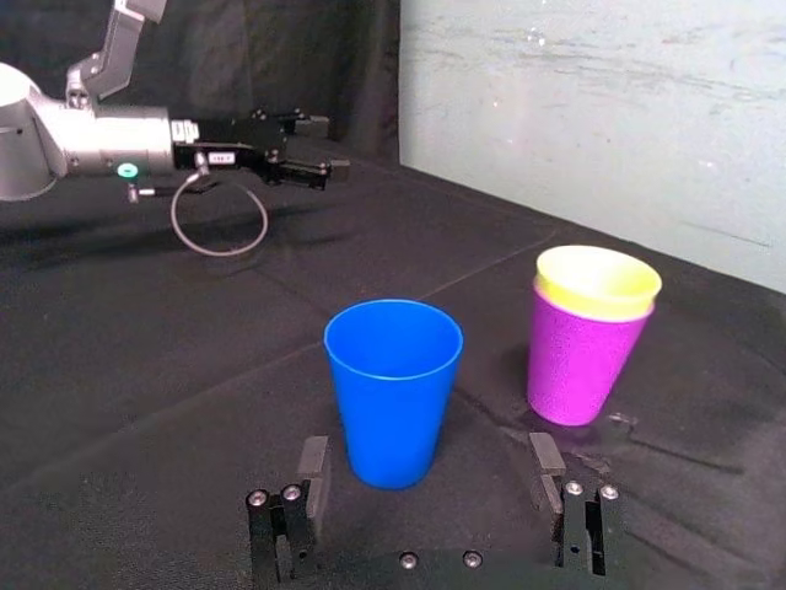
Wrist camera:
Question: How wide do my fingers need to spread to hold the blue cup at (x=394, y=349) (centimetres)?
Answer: Approximately 5.0 cm.

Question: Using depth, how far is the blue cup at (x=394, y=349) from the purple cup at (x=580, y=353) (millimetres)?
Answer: I get 98 mm.

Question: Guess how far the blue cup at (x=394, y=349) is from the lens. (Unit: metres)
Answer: Maybe 0.263 m.

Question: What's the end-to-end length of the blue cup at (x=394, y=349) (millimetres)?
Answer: Somewhere around 95 mm.

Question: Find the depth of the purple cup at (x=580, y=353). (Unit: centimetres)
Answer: Its depth is about 25.2 cm.

